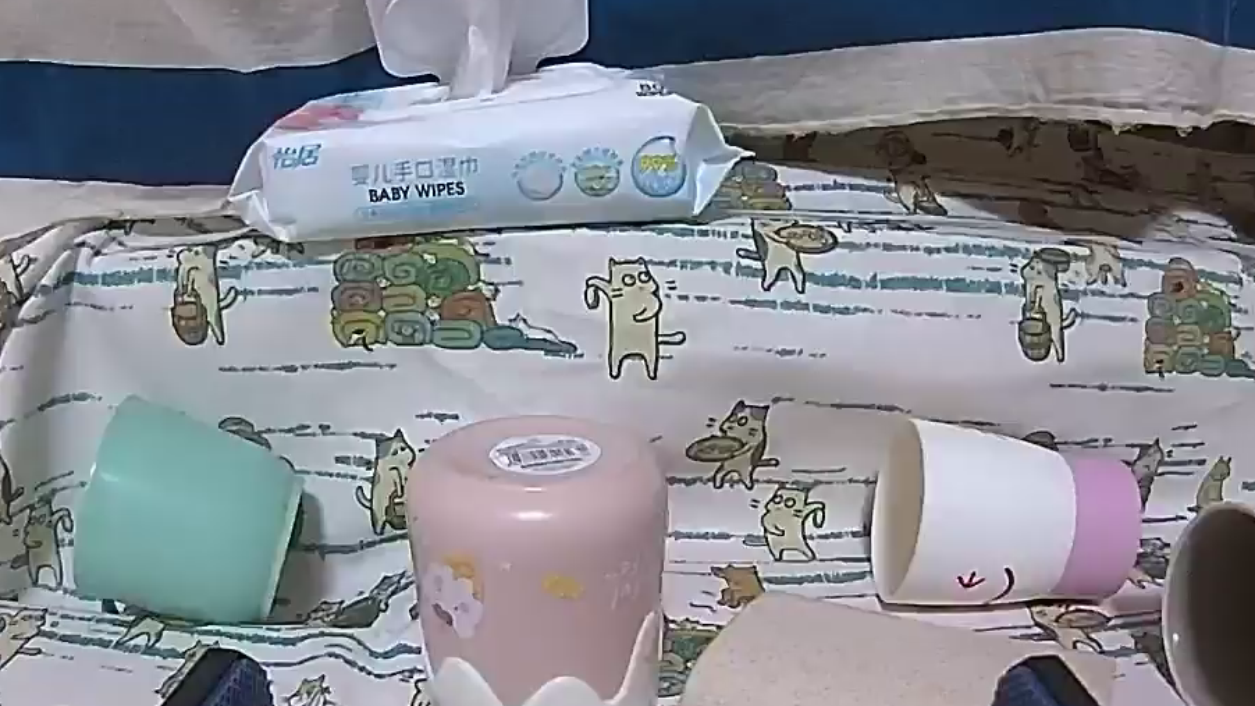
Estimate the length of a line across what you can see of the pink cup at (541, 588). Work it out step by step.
Real size ~ 7.5 cm
Edge pixels: (418, 602), (662, 575)
Size in the image = sqrt((662 - 418)**2 + (602 - 575)**2) = 245 px
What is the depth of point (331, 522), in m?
0.38
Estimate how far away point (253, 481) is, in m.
0.33
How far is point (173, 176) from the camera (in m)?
0.37
